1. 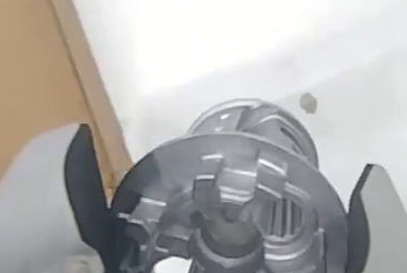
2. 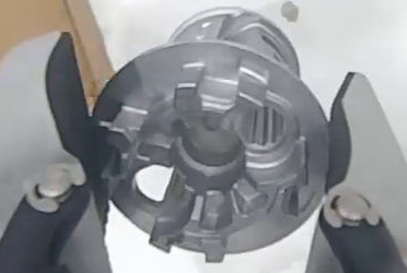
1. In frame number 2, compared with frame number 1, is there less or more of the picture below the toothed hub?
more
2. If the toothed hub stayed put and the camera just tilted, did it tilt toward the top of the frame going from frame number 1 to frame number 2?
no
